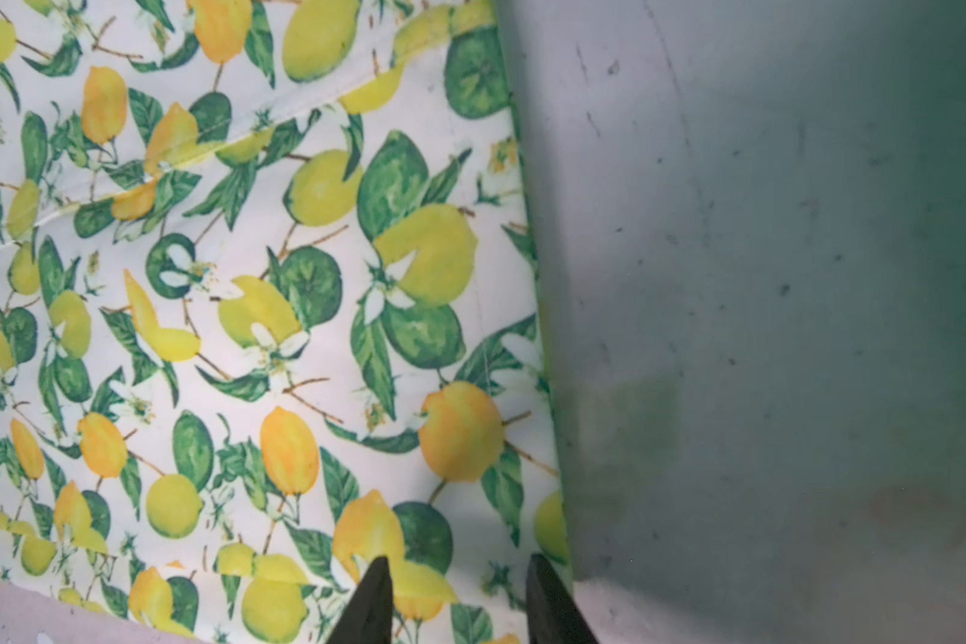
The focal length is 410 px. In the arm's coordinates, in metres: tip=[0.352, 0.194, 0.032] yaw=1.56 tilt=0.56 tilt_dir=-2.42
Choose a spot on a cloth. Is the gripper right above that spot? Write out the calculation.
Cloth: at (207, 388)
Where the gripper would land: (463, 549)
Error right in the image ≈ -0.083 m
Error up in the image ≈ 0.034 m
Image right, in the arm's axes = (cos(yaw), sin(yaw)) = (cos(1.56), sin(1.56)) = (0.011, 1.000)
Image up, in the arm's axes = (-sin(yaw), cos(yaw)) = (-1.000, 0.011)
Move = error right × image right + error up × image up = -0.083 × (0.011, 1.000) + 0.034 × (-1.000, 0.011) = (-0.035, -0.083) m
New position = tip + move = (0.352, 0.194) + (-0.035, -0.083) = (0.317, 0.111) m
Length of the move = √((-0.035)² + (-0.083)²) = 0.090 m
Lined up (within 0.02 m)? 0.090 ≥ 0.02, so no
